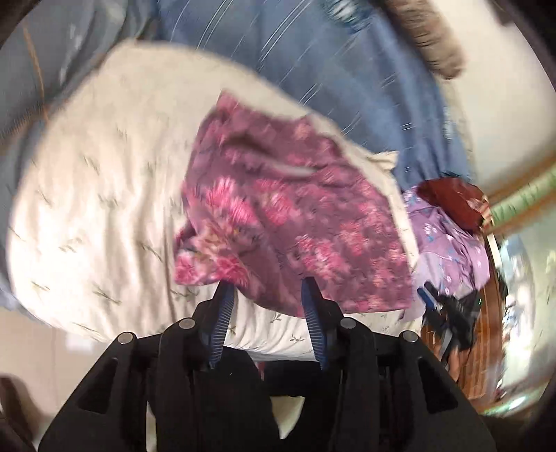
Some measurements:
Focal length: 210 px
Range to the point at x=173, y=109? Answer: about 22.9cm
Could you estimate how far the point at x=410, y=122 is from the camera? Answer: about 52.5cm
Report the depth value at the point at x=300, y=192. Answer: about 26.5cm
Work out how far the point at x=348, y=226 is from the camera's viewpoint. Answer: about 30.5cm
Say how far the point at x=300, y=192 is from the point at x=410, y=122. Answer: about 57.5cm
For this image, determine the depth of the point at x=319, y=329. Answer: about 8.0cm
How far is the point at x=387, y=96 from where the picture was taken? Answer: about 47.9cm
